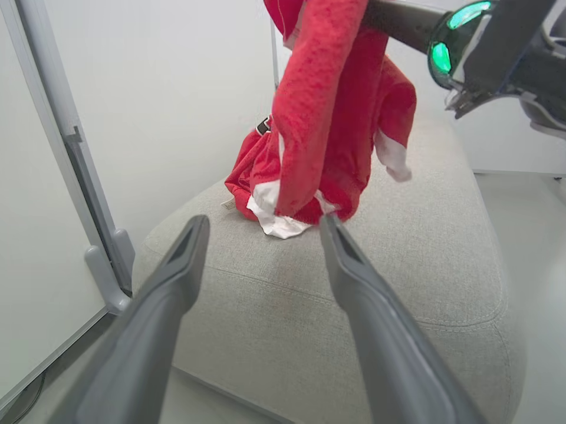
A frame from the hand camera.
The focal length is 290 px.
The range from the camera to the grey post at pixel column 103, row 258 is 66.6 centimeters.
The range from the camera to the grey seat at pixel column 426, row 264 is 33.5 centimeters.
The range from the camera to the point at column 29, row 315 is 52.8 centimeters.
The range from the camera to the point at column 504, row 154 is 123.0 centimeters.
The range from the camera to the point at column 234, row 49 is 104.8 centimeters.
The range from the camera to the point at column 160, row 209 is 82.5 centimeters.
